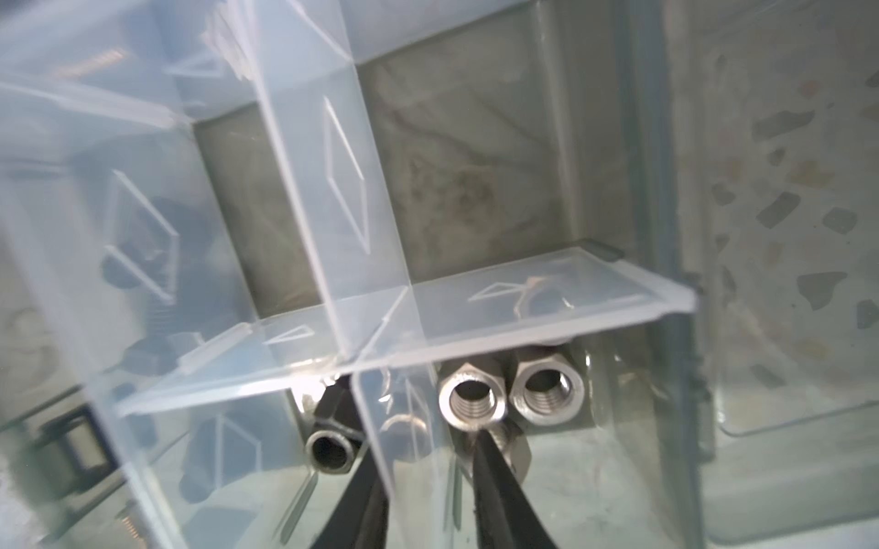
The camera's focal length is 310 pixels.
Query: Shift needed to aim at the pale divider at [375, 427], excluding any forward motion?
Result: Slide 1.1 cm left and 3.1 cm up.
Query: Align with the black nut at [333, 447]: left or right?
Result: From what I can see, left.
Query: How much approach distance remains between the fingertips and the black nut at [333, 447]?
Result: 2.1 cm more.
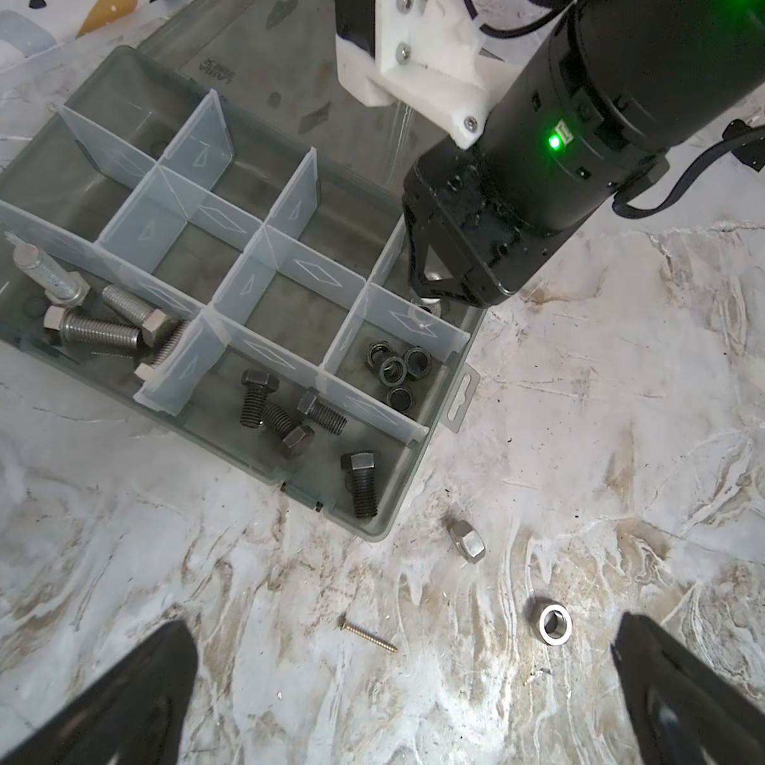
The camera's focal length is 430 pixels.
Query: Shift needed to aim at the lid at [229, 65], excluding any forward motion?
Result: Slide 14.3 cm left and 15.9 cm up.
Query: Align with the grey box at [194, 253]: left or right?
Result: From what I can see, left.
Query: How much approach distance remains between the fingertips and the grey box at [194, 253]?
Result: 26.6 cm more.
